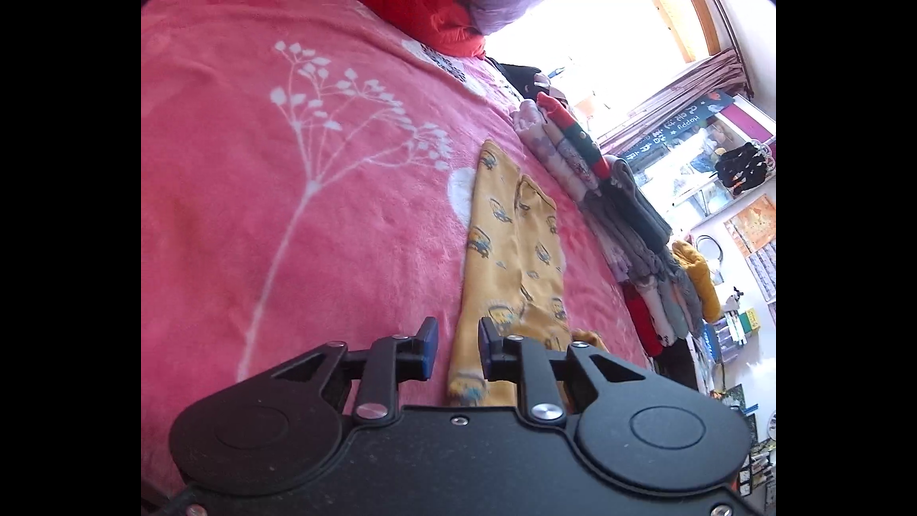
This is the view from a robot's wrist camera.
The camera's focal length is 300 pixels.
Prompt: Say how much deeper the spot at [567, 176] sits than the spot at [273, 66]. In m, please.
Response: 0.406

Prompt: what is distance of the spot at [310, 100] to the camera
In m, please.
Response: 0.181

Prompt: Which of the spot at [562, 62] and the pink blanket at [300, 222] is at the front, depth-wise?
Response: pink blanket at [300, 222]

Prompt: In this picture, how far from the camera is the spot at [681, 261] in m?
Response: 0.570

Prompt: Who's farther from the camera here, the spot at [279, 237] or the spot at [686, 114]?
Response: spot at [686, 114]

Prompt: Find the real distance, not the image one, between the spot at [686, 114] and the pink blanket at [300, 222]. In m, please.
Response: 2.716

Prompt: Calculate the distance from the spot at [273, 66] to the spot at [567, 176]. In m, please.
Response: 0.549

